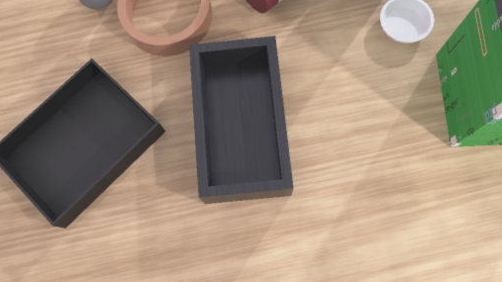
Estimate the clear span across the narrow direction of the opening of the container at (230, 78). 6.3 cm
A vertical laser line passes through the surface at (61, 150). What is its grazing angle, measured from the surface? 90 degrees
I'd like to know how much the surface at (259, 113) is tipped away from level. 0 degrees
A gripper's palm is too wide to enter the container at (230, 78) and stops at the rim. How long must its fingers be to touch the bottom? 3.2 cm
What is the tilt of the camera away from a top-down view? 16 degrees
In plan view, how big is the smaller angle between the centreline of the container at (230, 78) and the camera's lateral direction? 85 degrees
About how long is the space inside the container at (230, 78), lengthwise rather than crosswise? 12.5 cm
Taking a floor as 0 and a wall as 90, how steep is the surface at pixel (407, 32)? 0 degrees
